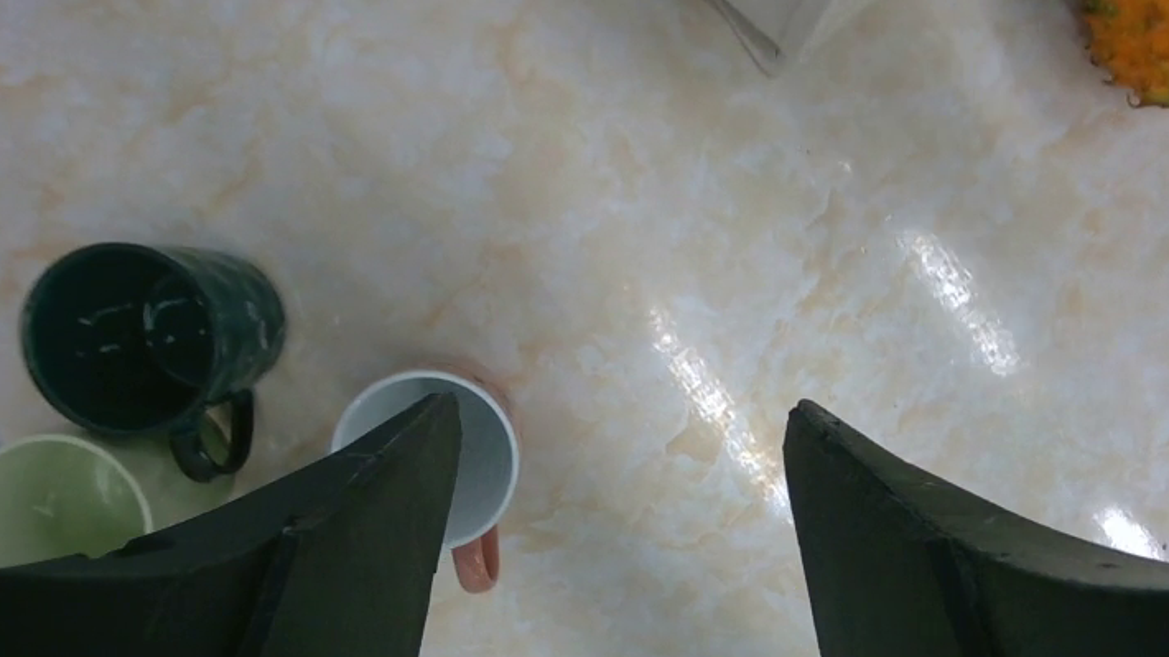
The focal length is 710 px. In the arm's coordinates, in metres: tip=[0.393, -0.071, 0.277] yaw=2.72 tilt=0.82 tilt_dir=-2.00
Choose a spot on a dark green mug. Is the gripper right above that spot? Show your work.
Dark green mug: pixel (150, 318)
Where the gripper would land: (615, 337)
Offset right in the picture ~ -0.257 m
Offset up in the picture ~ 0.012 m
Picture right, in the arm's axes = (cos(yaw), sin(yaw)) = (cos(2.72), sin(2.72)) = (-0.912, 0.409)
Picture up, in the arm's axes = (-sin(yaw), cos(yaw)) = (-0.409, -0.912)
Move = offset right * picture right + offset up * picture up = -0.257 * (-0.912, 0.409) + 0.012 * (-0.409, -0.912) = (0.229, -0.116) m
New position = tip + move = (0.393, -0.071) + (0.229, -0.116) = (0.622, -0.187) m
Distance to move = sqrt(0.229**2 + (-0.116)**2) = 0.257 m
Lined up (within 0.02 m)? 0.257 >= 0.02, so no
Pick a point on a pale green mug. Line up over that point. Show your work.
Pale green mug: pixel (63, 494)
Where the gripper would land: (615, 337)
Offset right in the picture ~ -0.288 m
Offset up in the picture ~ -0.080 m
Picture right, in the arm's axes = (cos(yaw), sin(yaw)) = (cos(2.72), sin(2.72)) = (-0.912, 0.409)
Picture up, in the arm's axes = (-sin(yaw), cos(yaw)) = (-0.409, -0.912)
Move = offset right * picture right + offset up * picture up = -0.288 * (-0.912, 0.409) + (-0.080) * (-0.409, -0.912) = (0.295, -0.045) m
New position = tip + move = (0.393, -0.071) + (0.295, -0.045) = (0.688, -0.116) m
Distance to move = sqrt(0.295**2 + (-0.045)**2) = 0.298 m
Lined up already (within 0.02 m)? 0.298 >= 0.02, so no
